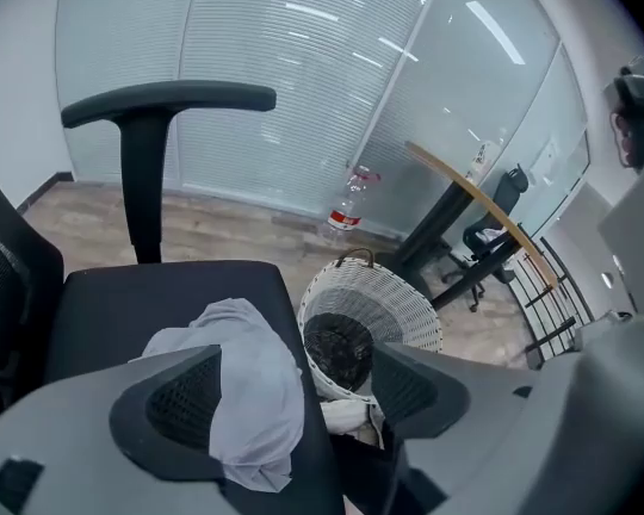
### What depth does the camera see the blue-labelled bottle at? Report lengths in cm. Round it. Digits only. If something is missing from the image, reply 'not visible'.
not visible

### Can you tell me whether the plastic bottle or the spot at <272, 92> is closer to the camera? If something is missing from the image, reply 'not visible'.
spot at <272, 92>

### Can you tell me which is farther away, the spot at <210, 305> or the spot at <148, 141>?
spot at <210, 305>

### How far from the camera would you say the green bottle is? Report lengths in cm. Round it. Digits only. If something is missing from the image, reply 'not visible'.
not visible

